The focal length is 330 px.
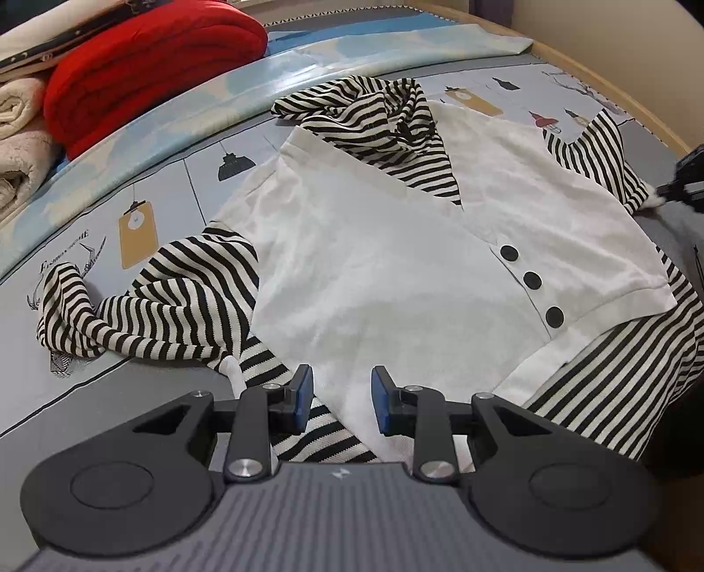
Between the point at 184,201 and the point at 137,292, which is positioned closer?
the point at 137,292

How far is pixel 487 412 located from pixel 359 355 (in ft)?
0.54

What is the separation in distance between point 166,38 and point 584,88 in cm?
105.1

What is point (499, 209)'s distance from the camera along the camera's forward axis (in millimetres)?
330

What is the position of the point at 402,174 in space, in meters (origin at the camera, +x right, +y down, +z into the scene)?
(0.070, -0.145, 0.376)

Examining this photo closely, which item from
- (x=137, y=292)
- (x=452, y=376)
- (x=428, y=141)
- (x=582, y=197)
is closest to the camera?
(x=452, y=376)

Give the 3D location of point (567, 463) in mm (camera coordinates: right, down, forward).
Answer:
(49, 37, 52)

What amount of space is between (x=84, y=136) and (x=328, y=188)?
2.140ft

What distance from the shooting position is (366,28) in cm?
78.3

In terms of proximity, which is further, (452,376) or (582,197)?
(582,197)

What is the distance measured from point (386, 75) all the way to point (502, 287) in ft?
1.76

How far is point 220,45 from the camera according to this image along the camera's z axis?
0.55 metres

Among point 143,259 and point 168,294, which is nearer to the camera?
point 168,294

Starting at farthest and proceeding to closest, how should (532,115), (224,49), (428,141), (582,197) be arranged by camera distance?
1. (224,49)
2. (532,115)
3. (428,141)
4. (582,197)

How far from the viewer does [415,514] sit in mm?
47

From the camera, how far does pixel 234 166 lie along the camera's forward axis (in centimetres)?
42.9

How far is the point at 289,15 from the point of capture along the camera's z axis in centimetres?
90.7

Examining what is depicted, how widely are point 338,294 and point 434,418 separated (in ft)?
0.66

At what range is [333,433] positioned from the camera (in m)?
0.22

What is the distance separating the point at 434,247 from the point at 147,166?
481 millimetres

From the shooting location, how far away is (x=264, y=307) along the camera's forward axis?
0.919 feet

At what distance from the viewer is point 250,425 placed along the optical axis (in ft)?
0.25

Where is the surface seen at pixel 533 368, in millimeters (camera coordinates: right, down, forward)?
(154, 61, 233)
